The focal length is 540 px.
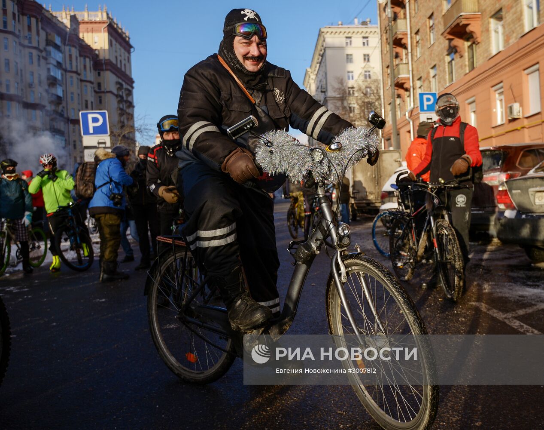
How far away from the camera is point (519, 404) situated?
9.19ft

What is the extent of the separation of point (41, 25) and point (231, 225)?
81.4 meters

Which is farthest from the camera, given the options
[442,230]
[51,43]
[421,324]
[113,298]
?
[51,43]

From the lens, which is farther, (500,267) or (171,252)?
(500,267)

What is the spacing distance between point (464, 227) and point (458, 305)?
110 cm

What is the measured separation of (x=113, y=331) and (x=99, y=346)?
474 millimetres

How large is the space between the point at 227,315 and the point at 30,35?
252 ft

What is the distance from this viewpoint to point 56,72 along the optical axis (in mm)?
78375

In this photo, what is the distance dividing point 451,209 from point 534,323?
5.93 ft

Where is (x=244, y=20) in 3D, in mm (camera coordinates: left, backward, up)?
(150, -2992, 1078)

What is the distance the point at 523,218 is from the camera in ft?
21.3

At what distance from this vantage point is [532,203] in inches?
252

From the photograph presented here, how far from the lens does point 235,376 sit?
3473mm

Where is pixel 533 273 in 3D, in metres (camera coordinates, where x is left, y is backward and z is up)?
(-3.10, -6.39, -0.70)

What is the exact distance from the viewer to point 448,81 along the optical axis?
1091 inches

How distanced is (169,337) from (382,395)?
1.53 metres

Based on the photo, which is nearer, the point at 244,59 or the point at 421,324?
the point at 421,324

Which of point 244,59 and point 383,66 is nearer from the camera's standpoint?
point 244,59

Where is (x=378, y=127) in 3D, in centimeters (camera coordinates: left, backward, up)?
(-57, -289, 47)

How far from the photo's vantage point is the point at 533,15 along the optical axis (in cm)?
1866

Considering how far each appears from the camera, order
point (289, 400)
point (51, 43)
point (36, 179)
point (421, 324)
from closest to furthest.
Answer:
point (421, 324) < point (289, 400) < point (36, 179) < point (51, 43)

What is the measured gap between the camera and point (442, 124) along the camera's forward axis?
235 inches

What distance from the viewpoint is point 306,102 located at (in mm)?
3186
